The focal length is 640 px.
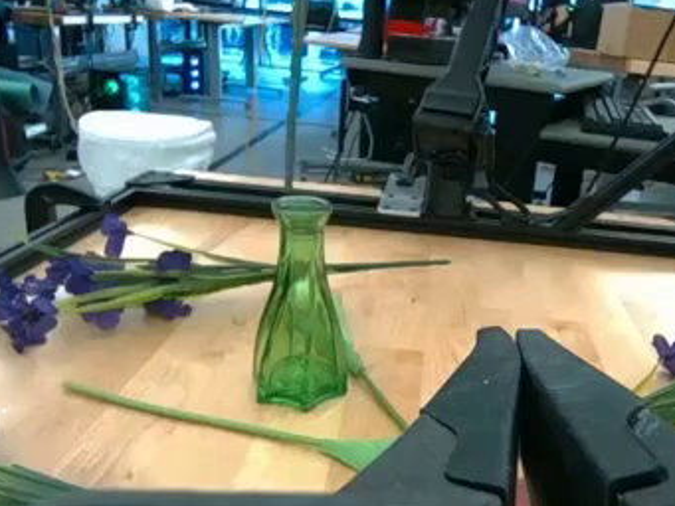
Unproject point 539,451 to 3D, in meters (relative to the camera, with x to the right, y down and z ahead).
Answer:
(0.028, 0.028, 0.086)

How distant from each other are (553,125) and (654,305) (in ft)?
2.567

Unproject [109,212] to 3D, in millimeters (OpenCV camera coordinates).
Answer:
(-242, -44, 757)

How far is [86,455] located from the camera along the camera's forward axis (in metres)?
0.373

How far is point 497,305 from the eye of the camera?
56.1 centimetres

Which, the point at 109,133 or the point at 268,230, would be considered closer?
the point at 268,230

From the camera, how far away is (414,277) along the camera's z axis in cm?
61.5

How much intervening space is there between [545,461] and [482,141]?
0.663m

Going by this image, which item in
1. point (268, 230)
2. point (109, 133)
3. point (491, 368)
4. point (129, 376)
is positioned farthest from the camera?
point (109, 133)

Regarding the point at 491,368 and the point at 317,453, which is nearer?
the point at 491,368

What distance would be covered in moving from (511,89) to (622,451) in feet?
4.097

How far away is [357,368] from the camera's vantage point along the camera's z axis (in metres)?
0.451

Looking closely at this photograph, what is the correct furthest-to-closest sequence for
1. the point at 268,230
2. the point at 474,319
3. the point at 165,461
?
the point at 268,230 > the point at 474,319 > the point at 165,461

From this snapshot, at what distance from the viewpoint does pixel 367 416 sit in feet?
1.331

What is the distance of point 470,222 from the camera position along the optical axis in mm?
759

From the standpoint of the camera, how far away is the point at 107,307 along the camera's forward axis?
501mm

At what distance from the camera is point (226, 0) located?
4.760 meters

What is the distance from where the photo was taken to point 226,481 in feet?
1.160

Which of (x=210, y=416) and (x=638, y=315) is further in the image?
(x=638, y=315)

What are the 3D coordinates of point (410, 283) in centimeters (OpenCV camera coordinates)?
(7.0, 2.9, 60.0)

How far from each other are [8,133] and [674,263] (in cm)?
359.9

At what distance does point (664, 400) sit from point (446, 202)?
42.5cm

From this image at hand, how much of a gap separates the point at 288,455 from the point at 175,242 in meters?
0.387
